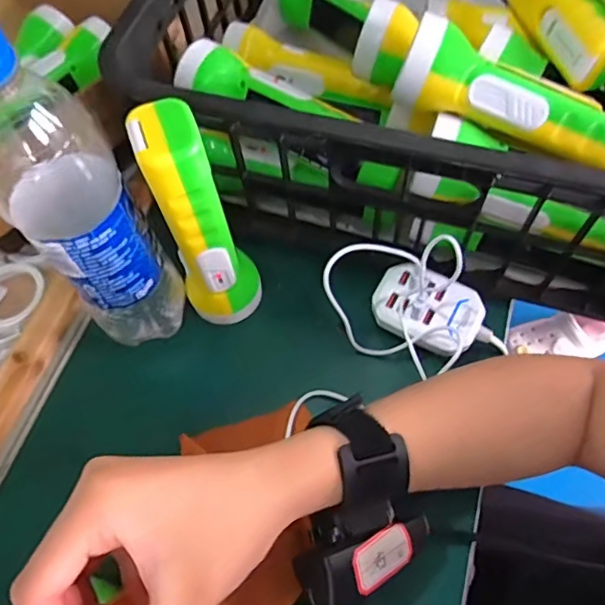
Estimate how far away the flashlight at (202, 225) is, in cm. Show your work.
Edge pixels: (153, 101), (238, 322)
Physical span ≈ 14.5 cm
Span in pixels = √((238 − 153)² + (322 − 101)²) = 237 px
Focal length ≈ 540 px
Distance from the camera = focal length × physical span ÷ span in pixels = 540 × 14.5 ÷ 237 = 33.0 cm
